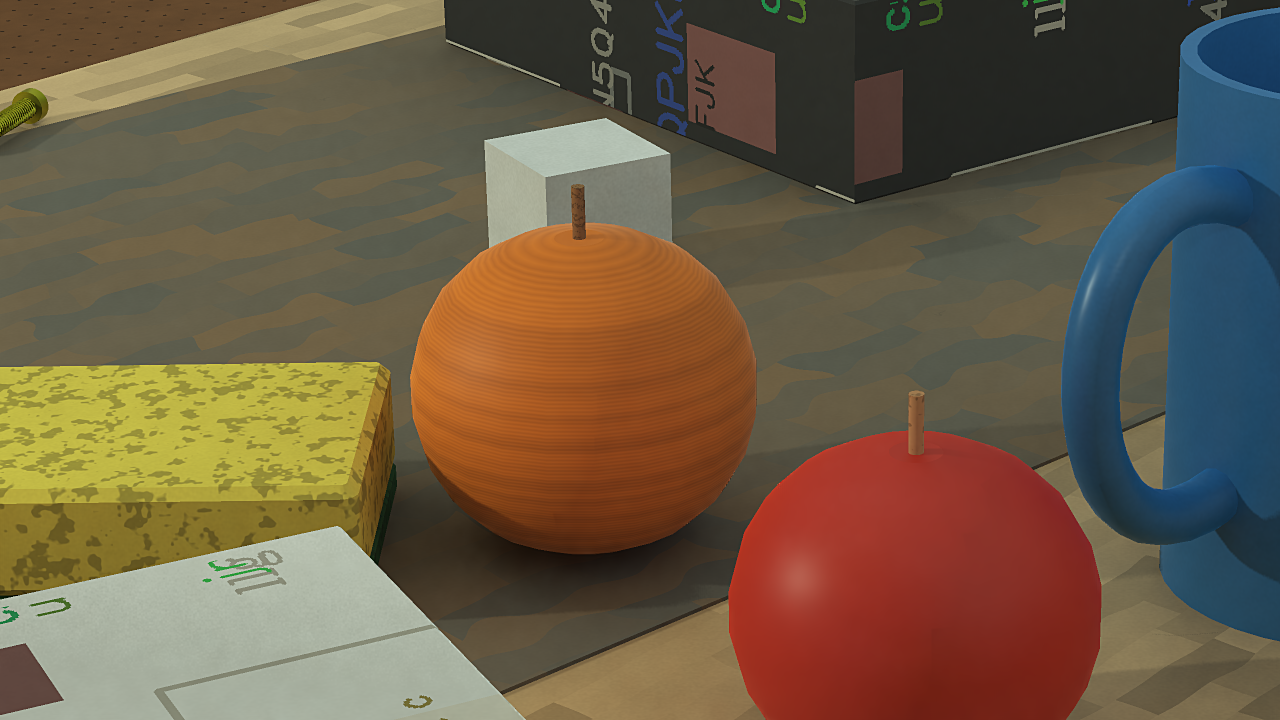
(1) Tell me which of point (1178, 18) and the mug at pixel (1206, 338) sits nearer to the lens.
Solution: the mug at pixel (1206, 338)
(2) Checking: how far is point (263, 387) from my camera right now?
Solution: 23.8 inches
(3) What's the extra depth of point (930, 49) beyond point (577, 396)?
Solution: 8.6 inches
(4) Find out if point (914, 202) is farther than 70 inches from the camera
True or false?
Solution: false
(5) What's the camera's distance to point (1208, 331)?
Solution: 21.6 inches
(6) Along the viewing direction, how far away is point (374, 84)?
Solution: 35.0 inches
